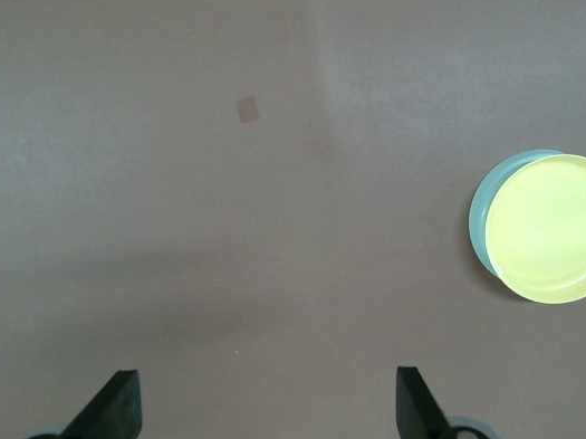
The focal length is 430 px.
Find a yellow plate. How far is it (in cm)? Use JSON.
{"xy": [559, 219], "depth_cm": 53.5}
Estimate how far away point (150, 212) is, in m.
0.56
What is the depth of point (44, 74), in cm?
54.2
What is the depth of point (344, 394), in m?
0.59
